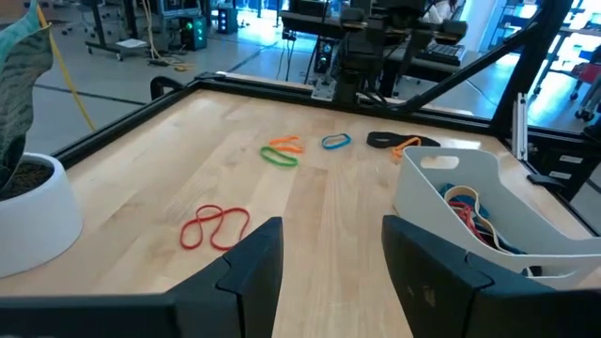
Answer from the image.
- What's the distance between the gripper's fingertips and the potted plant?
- 28.3cm
